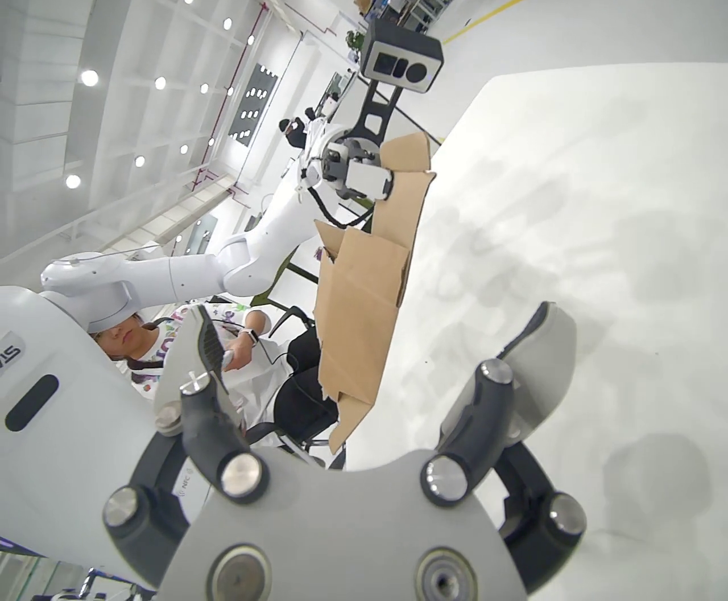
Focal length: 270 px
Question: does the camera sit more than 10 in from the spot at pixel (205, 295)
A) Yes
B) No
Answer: A)

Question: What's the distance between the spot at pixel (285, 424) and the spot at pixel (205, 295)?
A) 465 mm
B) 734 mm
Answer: A)

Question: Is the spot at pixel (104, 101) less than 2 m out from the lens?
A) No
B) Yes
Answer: A)

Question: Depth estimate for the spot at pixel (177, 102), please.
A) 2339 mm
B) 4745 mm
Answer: B)

